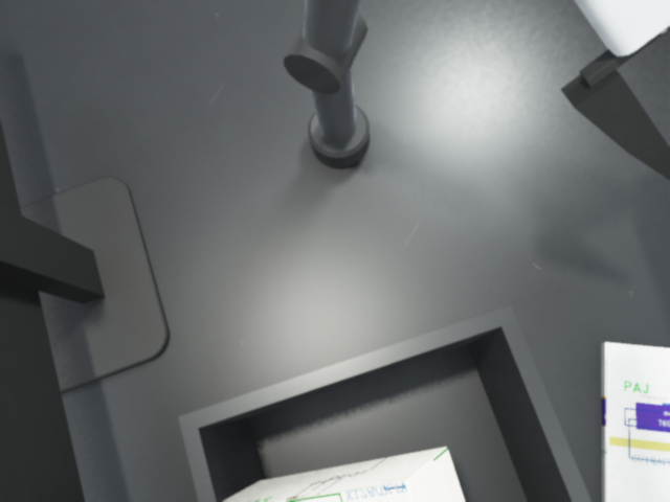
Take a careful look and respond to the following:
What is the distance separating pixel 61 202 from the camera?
25.16 inches

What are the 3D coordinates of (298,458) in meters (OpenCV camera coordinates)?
(-0.036, 0.208, 0.559)

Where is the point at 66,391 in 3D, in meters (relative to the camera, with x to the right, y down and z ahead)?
(-0.286, 0.150, 0.596)

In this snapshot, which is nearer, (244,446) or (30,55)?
(244,446)

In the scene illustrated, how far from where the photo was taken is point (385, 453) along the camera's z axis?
0.554 metres

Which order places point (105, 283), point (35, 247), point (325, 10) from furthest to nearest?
point (105, 283) → point (35, 247) → point (325, 10)

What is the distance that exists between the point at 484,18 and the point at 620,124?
0.393 meters

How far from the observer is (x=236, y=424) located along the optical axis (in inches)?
20.29

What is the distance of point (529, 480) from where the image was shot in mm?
494

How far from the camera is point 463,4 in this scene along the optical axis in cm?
67.2

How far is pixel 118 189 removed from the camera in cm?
63.7

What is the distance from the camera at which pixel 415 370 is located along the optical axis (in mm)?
571

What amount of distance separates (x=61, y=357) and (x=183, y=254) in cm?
16.7

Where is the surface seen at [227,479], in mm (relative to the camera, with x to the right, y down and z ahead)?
(-84, 180, 439)

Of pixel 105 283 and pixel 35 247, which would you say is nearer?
pixel 35 247

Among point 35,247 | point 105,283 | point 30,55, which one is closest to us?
point 35,247

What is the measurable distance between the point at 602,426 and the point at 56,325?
573 millimetres

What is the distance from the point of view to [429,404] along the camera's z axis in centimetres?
56.2

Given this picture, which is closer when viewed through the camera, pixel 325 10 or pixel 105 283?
pixel 325 10

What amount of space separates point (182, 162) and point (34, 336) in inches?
9.95

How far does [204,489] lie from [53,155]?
459 millimetres

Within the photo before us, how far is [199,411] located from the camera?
16.28 inches

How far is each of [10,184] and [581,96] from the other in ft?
1.696
